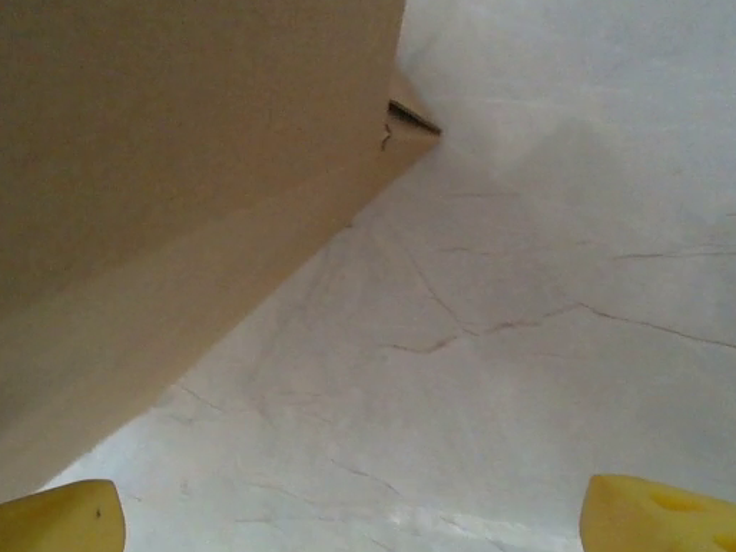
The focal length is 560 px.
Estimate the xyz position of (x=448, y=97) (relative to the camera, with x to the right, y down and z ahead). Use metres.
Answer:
(0.026, -0.057, 0.182)

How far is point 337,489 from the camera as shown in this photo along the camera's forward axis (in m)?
0.214

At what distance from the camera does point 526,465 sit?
0.568 feet

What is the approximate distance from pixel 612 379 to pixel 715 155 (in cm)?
6.4

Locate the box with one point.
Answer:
(106, 165)

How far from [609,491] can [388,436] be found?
0.121m

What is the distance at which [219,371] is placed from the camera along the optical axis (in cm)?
24.7

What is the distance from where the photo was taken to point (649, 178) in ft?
0.499

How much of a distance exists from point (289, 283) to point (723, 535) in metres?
0.171

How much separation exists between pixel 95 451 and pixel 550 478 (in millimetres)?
253

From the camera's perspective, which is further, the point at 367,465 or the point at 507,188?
the point at 367,465

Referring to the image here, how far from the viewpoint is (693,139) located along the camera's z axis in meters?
0.146

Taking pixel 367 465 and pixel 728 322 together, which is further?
pixel 367 465

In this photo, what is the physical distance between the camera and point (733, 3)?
0.463ft

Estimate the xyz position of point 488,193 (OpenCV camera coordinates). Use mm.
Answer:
(37, -25, 176)

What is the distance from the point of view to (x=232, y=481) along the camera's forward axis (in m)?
0.245

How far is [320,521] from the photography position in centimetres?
21.9

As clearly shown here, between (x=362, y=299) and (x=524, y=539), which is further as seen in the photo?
(x=362, y=299)
